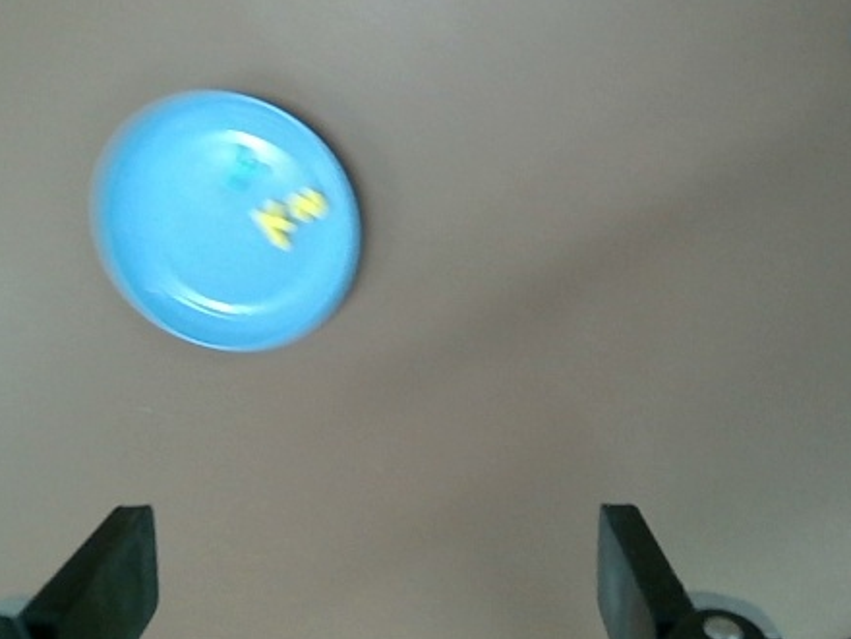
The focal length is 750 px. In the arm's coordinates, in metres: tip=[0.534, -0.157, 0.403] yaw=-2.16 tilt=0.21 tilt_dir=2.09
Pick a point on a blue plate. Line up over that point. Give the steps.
Blue plate: at (225, 227)
Going straight down, the gripper lands at: (466, 168)
Offset right in the picture ≈ -0.185 m
Offset up in the picture ≈ -0.045 m
Picture right, in the arm's axes = (cos(yaw), sin(yaw)) = (cos(-2.16), sin(-2.16)) = (-0.556, -0.831)
Picture up, in the arm's axes = (-sin(yaw), cos(yaw)) = (0.831, -0.556)
Move = offset right × picture right + offset up × picture up = -0.185 × (-0.556, -0.831) + (-0.045) × (0.831, -0.556) = (0.065, 0.179) m
Goal = tip + move = (0.534, -0.157) + (0.065, 0.179) = (0.599, 0.022) m
Length of the move = √(0.065² + 0.179²) = 0.190 m
Lined up already (within 0.02 m)? 0.190 ≥ 0.02, so no
